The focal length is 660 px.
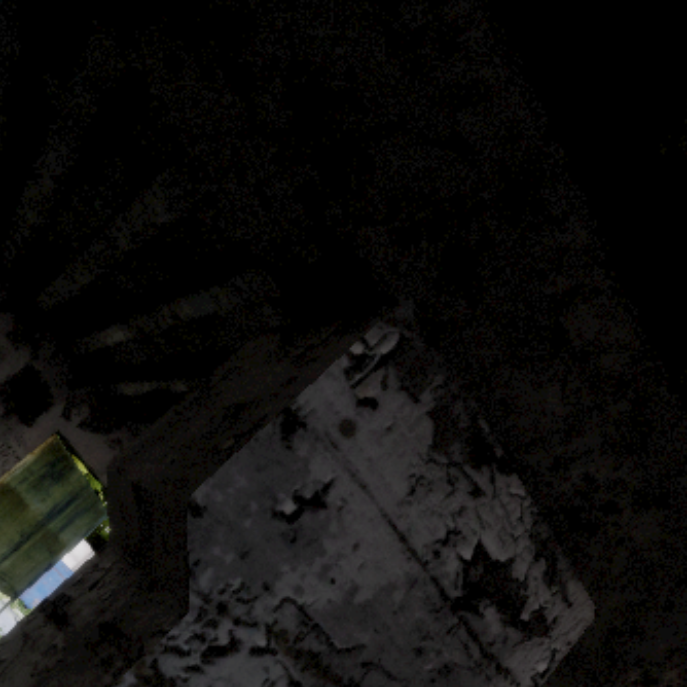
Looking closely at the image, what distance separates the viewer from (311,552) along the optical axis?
1.08 m

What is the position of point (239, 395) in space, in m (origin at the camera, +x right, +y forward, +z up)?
(-0.21, 1.28, -0.11)

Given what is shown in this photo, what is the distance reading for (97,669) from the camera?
940 millimetres

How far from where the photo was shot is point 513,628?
4.33 ft

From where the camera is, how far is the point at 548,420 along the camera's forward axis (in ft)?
4.88

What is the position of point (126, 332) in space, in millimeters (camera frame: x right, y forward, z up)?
(-1597, 4690, 73)

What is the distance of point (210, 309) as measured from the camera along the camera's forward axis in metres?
3.36

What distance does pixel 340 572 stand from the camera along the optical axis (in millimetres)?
1107

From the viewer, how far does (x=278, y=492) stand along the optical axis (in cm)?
105

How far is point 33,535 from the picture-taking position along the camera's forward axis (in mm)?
7651

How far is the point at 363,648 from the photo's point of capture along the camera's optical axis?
3.68 feet

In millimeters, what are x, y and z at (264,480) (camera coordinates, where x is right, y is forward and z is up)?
(-130, 1039, -224)

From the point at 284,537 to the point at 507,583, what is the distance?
52 cm
